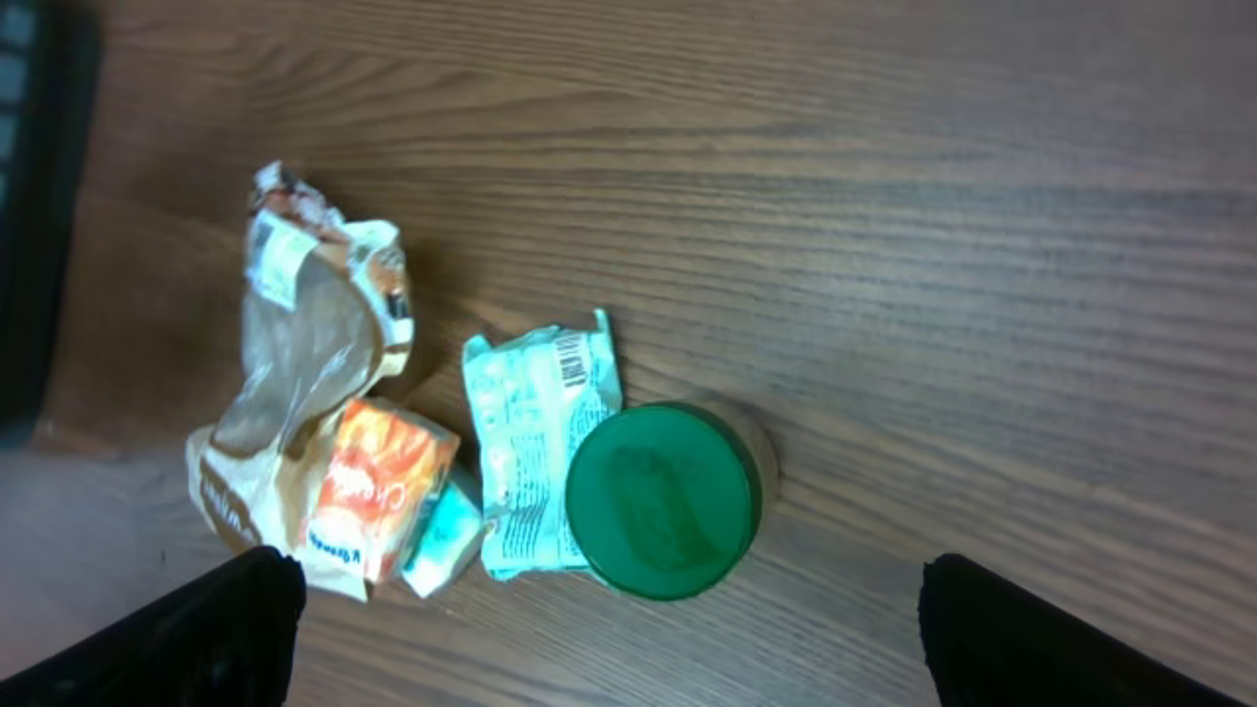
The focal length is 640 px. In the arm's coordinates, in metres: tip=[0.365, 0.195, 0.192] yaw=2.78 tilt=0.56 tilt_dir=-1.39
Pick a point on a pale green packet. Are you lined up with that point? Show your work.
Pale green packet: pixel (543, 381)
Spot straight below the gripper: (736, 474)
Error right in the image ≈ -0.100 m
Error up in the image ≈ 0.029 m
Image right, in the arm's axes = (cos(yaw), sin(yaw)) = (cos(2.78), sin(2.78)) = (-0.935, 0.354)
Image up, in the arm's axes = (-sin(yaw), cos(yaw)) = (-0.354, -0.935)
Move = error right × image right + error up × image up = -0.100 × (-0.935, 0.354) + 0.029 × (-0.354, -0.935) = (0.083, -0.063) m
New position = tip + move = (0.365, 0.195) + (0.083, -0.063) = (0.448, 0.132) m
Distance to move = √(0.083² + (-0.063)²) = 0.104 m
Lined up (within 0.02 m)? 0.104 ≥ 0.02, so no
